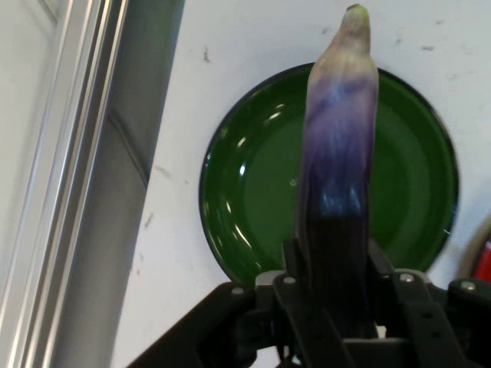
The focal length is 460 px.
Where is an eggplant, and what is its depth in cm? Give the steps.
Pixel: (337, 153)
Edge pixels: (300, 170), (370, 171)
Size in pixels = sqrt((370 - 300)^2 + (171 - 170)^2) = 70 px
Physical size: about 2.4 cm
Distance = focal length * physical size / size in pixels = 460 * 2.4 / 70 = 15.8 cm
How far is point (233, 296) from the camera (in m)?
0.132
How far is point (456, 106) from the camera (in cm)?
39.3
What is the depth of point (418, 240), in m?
0.381
